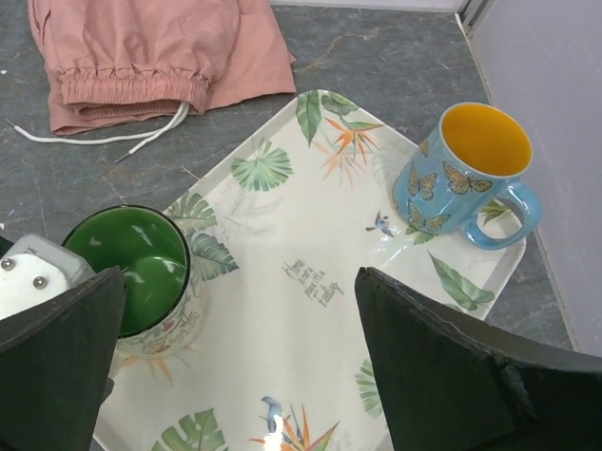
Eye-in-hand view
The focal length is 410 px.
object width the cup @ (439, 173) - 11.9 centimetres.
